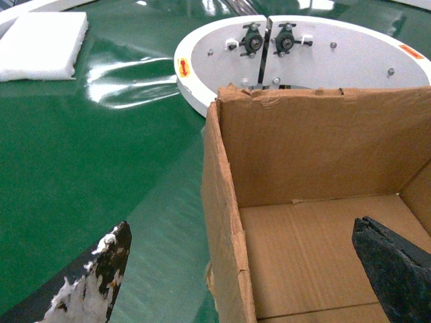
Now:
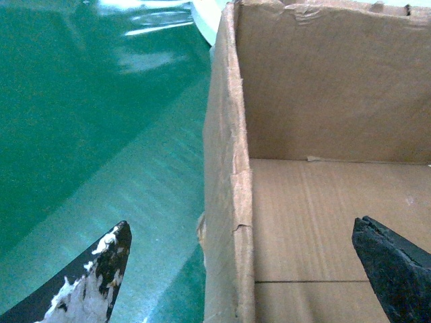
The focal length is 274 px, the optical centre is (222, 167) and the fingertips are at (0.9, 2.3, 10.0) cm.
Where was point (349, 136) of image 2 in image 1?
[323, 180]
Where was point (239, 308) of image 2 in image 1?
out of view
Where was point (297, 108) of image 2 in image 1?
[275, 164]
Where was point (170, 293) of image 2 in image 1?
out of view
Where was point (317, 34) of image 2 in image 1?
[280, 113]
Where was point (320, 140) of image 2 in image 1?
[300, 185]
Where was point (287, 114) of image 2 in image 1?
[268, 170]
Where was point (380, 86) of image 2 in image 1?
[336, 141]
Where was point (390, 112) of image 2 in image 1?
[351, 157]
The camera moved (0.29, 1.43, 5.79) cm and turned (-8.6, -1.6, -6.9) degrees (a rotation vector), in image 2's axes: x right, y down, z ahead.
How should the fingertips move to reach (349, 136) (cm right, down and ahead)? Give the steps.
Same point in image 1: (323, 180)
Lens distortion: small
Corrected for the turn = (323, 180) rotated by (8.6, 1.6, 6.9) degrees = (332, 151)
Shift in x = 332 - 349 = -17 px
Pixels from centre = 332 - 222 = 110 px
Depth = (focal length × move right - pixels from centre × move ahead) / shift = (274 × 0.29 - 110 × 5.79) / (-17) = (79.46 - 636.9) / (-17) = -557.44 / (-17) = 32.8 cm
Right of the camera ≈ 15.4 cm
Down from the camera ≈ -3.7 cm
Offset = (right, down, depth) - fingertips = (15.4, -3.7, 32.8) - (0.9, 2.3, 10.0) = (14.5, -6.0, 22.8) cm
Would the fingertips close on that exact spot? no
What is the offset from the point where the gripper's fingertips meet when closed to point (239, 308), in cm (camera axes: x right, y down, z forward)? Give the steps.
Same point in image 1: out of view, so can't triangulate
Estimated depth ≈ 8.7 cm
Right of the camera = (x - centre x) × depth / focal length = (239 - 222) × 8.7 / 274 = 0.5 cm
Down from the camera = (y - centre y) × depth / focal length = (308 - 167) × 8.7 / 274 = 4.5 cm
Offset = (right, down, depth) - fingertips = (0.5, 4.5, 8.7) - (0.9, 2.3, 10.0) = (-0.4, 2.2, -1.3) cm
Would the fingertips close on that exact spot? maybe
